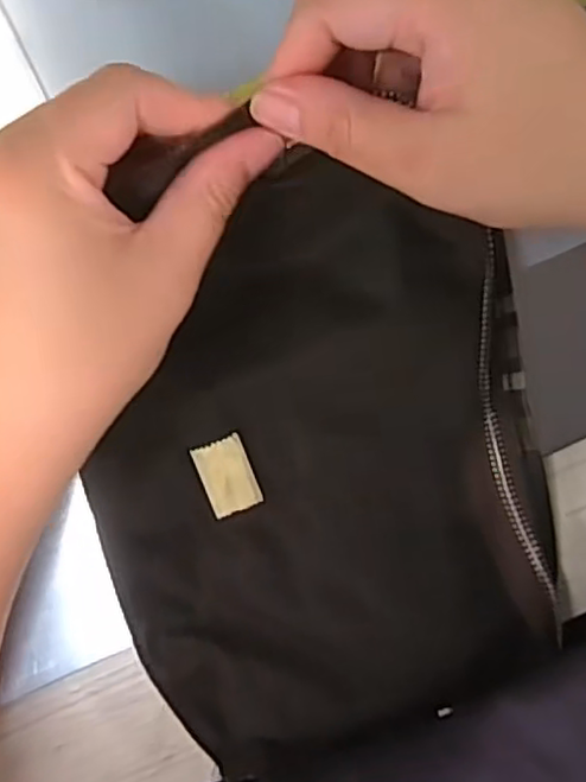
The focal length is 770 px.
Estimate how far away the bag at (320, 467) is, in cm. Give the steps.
Edges: (298, 149), (298, 763)
Physical span ~ 20.6 cm
Span in pixels = 763 - 149 = 614 px
Distance = focal length * physical span / span in pixels = 770 * 20.6 / 614 = 25.8 cm
